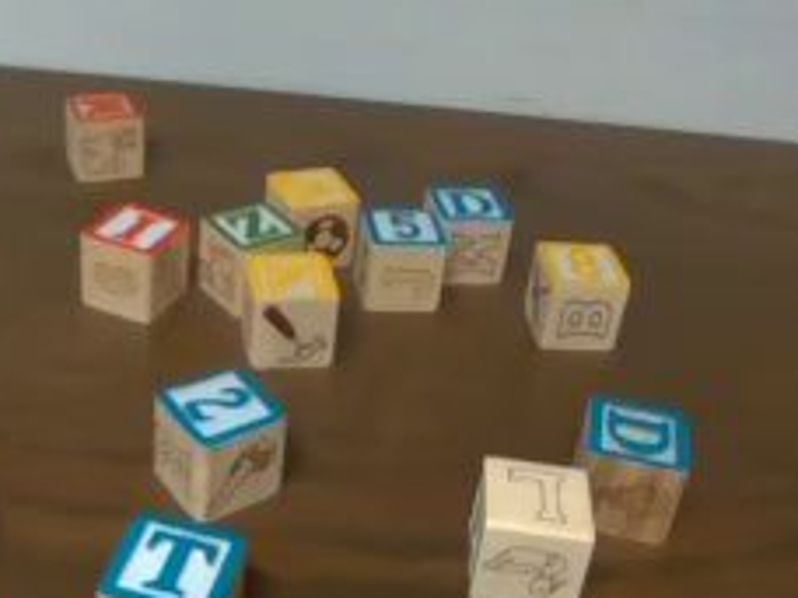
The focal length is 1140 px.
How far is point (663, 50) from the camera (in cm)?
60.6
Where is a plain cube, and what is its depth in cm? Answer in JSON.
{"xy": [537, 512], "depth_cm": 31.3}
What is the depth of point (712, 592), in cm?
33.7
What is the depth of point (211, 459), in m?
0.325
